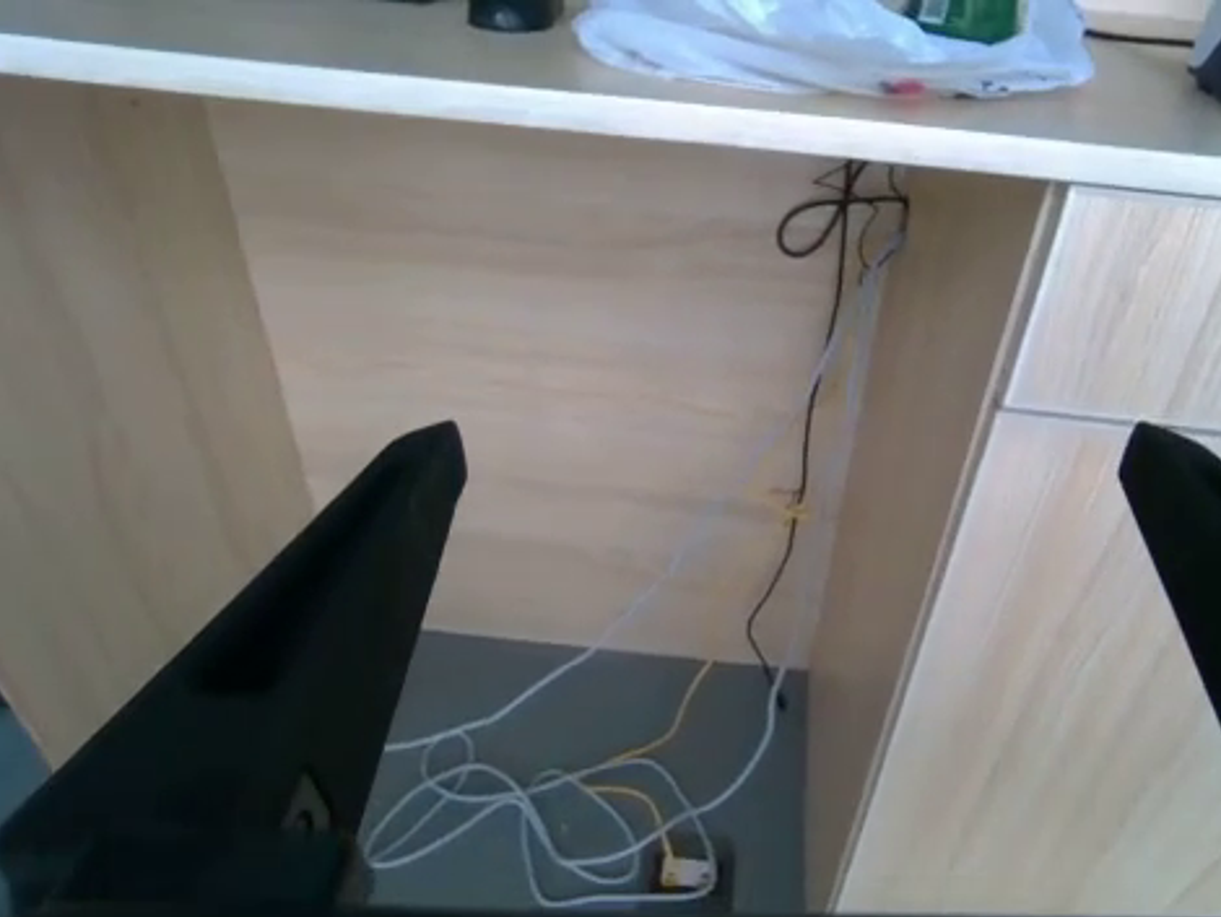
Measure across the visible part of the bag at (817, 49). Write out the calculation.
Actual size ≈ 29.0 cm
Endpoints: (585, 49), (1084, 49)
Size in the image = 1084 − 585 = 499 px
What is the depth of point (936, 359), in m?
0.68
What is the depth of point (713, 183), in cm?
95.5
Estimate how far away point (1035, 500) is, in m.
0.55
